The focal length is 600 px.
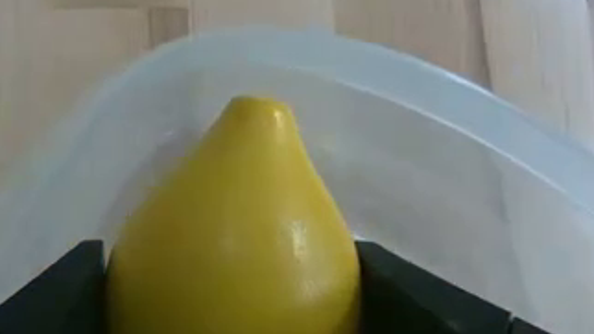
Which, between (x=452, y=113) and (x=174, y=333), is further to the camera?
(x=452, y=113)

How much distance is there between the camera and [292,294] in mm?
86

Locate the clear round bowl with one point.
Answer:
(465, 141)

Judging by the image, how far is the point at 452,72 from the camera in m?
0.195

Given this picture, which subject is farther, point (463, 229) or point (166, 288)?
point (463, 229)

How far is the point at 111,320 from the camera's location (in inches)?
3.58

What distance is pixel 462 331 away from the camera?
0.257 feet

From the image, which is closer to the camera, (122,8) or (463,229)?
(122,8)

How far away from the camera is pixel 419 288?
91mm

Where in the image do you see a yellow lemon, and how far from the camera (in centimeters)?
(231, 279), 8.4 centimeters

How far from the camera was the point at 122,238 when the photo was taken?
0.093 meters

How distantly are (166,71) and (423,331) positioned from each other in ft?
0.354

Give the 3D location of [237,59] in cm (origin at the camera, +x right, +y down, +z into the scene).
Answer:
(-1.8, -3.1, 17.3)

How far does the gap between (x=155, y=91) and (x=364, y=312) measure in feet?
0.301

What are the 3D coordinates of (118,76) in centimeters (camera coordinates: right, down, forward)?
(-4.9, -2.5, 16.1)

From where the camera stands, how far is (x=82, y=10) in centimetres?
15.9

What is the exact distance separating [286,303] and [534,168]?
0.138 metres

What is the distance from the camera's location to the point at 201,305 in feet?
0.275
